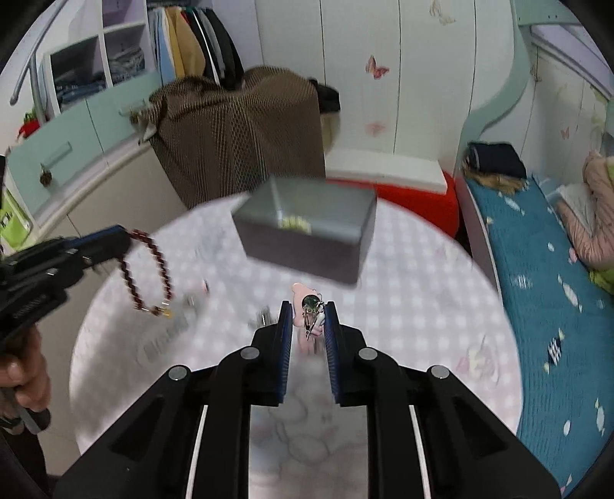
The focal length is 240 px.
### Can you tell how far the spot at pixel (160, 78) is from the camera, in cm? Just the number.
67.3

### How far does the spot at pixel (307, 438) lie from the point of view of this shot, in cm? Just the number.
14.6

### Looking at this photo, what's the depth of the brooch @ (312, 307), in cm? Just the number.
13.2

